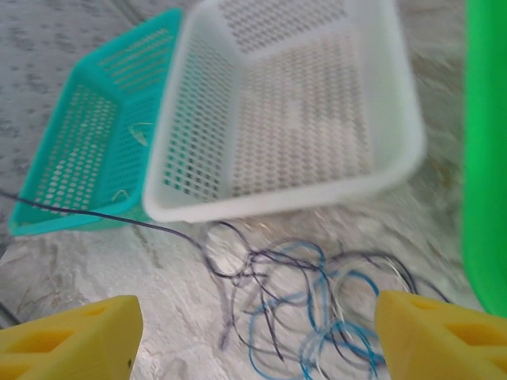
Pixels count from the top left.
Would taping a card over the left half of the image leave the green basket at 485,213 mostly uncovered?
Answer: Yes.
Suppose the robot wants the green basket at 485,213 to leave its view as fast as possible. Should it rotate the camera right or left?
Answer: Left.
